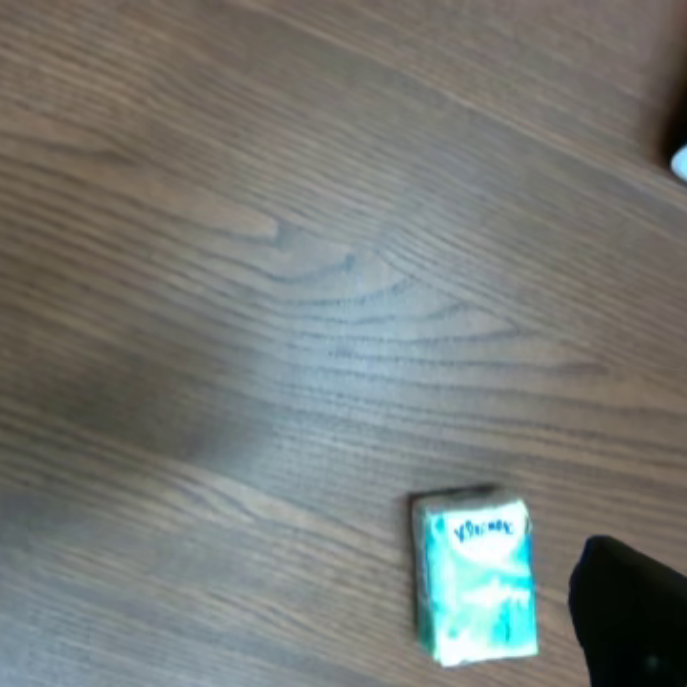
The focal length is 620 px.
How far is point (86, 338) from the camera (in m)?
0.283
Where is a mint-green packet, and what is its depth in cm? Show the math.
Location: (470, 523)
Endpoints: (418, 581), (530, 575)
Span in pixels = √((530 - 418)² + (581 - 575)²) = 112 px
True span ≈ 5.1 cm
Depth = focal length · true span / span in pixels = 620 · 5.1 / 112 = 28.2 cm
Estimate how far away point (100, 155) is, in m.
0.280
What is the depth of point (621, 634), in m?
0.084
